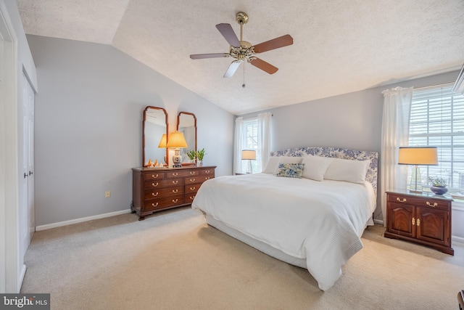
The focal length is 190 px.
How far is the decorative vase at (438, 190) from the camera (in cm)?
249.6
